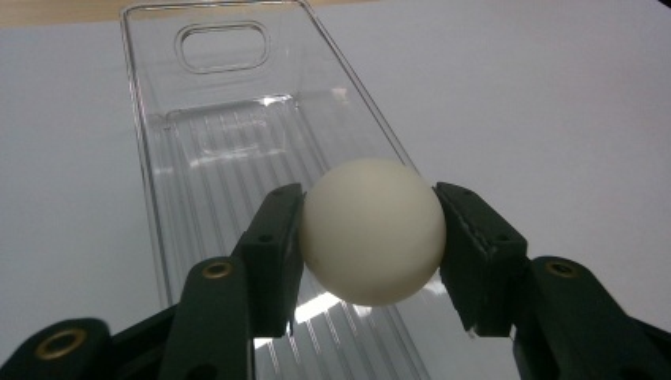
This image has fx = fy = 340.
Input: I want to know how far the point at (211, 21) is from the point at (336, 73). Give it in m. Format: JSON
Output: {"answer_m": 0.115}
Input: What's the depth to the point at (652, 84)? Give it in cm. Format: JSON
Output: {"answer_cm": 35.5}
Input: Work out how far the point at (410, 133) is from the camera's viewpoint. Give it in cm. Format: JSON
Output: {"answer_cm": 26.0}
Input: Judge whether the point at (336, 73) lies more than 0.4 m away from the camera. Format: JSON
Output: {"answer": false}
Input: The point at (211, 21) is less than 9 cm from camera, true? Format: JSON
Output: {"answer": false}
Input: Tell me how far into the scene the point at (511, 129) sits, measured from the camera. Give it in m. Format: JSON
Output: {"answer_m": 0.282}
